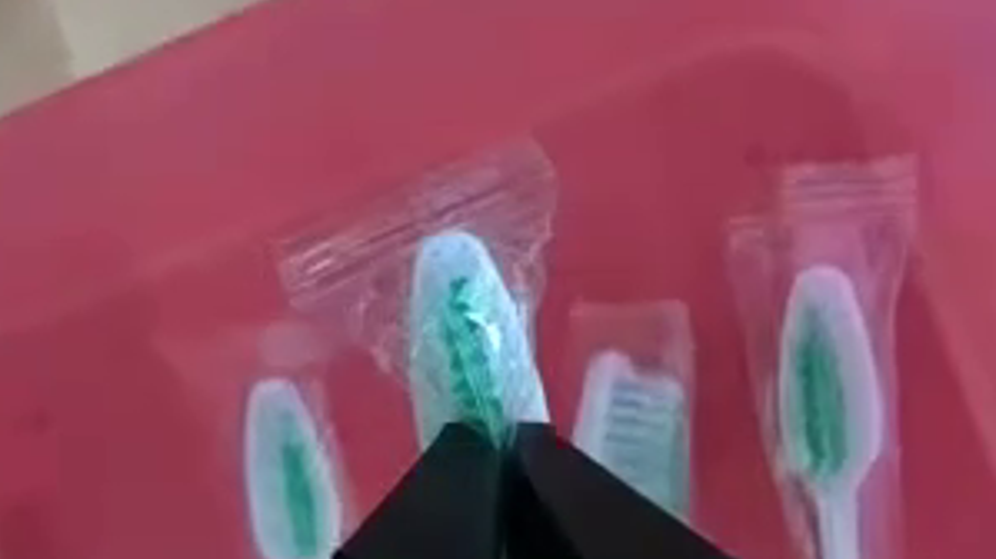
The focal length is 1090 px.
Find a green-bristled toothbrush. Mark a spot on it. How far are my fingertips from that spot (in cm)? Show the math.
Where the fingertips would meet: pixel (518, 482), depth ≈ 10.9 cm
Green-bristled toothbrush: pixel (834, 420), depth ≈ 15.9 cm
Ahead = object depth − fingertip depth = 15.9 − 10.9 = 5.0 cm
Right of the fingertips ≈ 5.1 cm
Down from the fingertips ≈ 0.0 cm
Total distance = √(ahead² + right² + down²) = √(5.0² + 5.1² + 0.0²) = 7.1 cm
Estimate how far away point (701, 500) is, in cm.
16.6
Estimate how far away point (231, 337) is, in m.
0.184
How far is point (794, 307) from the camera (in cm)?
16.4
